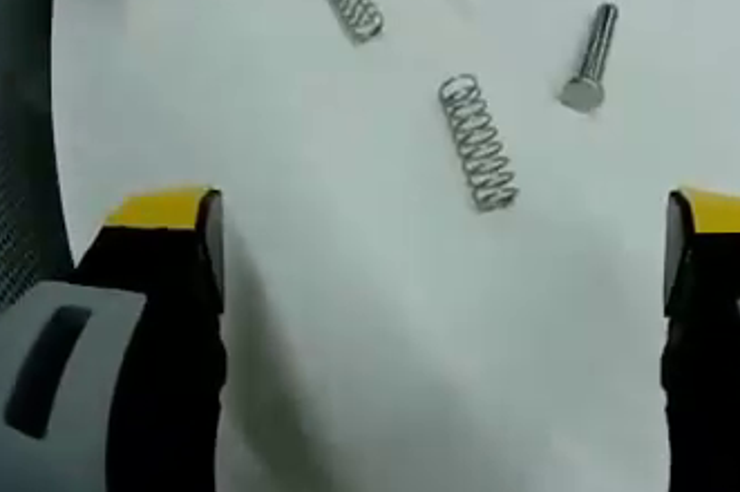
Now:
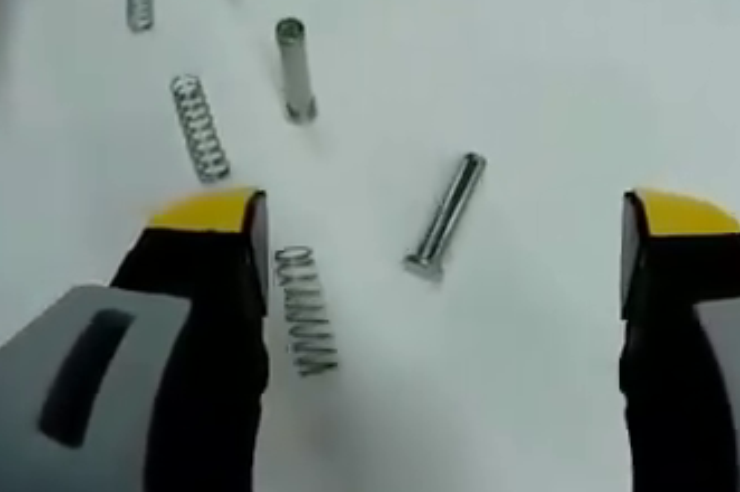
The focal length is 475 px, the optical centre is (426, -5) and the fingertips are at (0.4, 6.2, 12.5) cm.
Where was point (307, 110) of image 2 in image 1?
out of view
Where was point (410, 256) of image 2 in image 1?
[572, 78]
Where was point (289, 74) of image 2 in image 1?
out of view
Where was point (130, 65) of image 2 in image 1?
out of view
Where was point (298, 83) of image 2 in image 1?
out of view
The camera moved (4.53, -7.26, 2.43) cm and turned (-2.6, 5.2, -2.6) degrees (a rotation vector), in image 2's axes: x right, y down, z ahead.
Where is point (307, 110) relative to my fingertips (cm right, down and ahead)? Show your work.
Same point in image 1: out of view, so can't triangulate
Depth ~ 20.8 cm
Right of the camera ~ -5.4 cm
Down from the camera ~ 5.3 cm
Offset = (right, down, depth) - fingertips = (-5.4, 5.3, 20.8) - (0.4, 6.2, 12.5) = (-5.8, -0.9, 8.3) cm
Between the fingers? no
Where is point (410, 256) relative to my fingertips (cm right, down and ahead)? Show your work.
Same point in image 1: (572, 78)
Lens distortion: too large to triangulate
Depth ~ 17.0 cm
Right of the camera ~ -0.7 cm
Down from the camera ~ 10.5 cm
Offset = (right, down, depth) - fingertips = (-0.7, 10.5, 17.0) - (0.4, 6.2, 12.5) = (-1.1, 4.3, 4.5) cm
Between the fingers? no
